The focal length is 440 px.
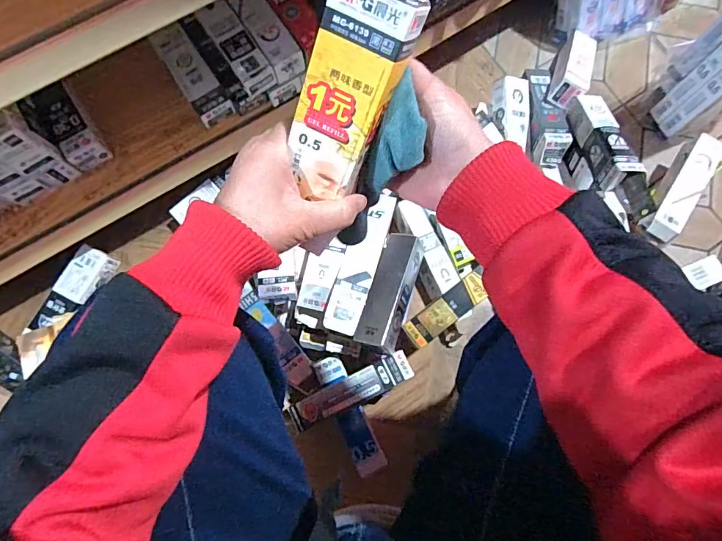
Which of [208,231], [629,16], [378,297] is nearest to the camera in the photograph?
[208,231]

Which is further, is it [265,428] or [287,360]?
[287,360]

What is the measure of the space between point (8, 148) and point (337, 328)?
463 millimetres

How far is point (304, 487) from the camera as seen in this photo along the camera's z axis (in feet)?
1.380

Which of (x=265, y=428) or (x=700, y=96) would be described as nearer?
(x=265, y=428)

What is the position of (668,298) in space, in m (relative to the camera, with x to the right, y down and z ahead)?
(0.162, 0.015, 0.232)

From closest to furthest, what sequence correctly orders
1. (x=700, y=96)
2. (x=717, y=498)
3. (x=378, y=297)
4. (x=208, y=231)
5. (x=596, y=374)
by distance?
(x=717, y=498) < (x=596, y=374) < (x=208, y=231) < (x=378, y=297) < (x=700, y=96)

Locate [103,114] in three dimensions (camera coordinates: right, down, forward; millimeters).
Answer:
(-383, -232, 654)

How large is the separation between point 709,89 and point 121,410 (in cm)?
87.2

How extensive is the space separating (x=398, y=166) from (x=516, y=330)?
0.443ft

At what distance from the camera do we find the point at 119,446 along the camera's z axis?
0.247 meters

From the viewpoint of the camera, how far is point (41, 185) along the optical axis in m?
0.611

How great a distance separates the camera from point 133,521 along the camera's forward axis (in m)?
0.267

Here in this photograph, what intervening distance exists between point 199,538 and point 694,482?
1.051 feet

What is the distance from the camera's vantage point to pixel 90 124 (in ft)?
2.068

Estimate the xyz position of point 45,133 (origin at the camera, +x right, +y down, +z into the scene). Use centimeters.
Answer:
(-43.0, -18.7, 59.9)

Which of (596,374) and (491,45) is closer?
(596,374)

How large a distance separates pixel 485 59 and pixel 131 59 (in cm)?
59.9

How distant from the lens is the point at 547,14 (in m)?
0.796

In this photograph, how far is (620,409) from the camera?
0.776 ft

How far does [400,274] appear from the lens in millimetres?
638

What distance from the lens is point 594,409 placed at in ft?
0.816

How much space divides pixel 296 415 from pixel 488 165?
18.24 inches
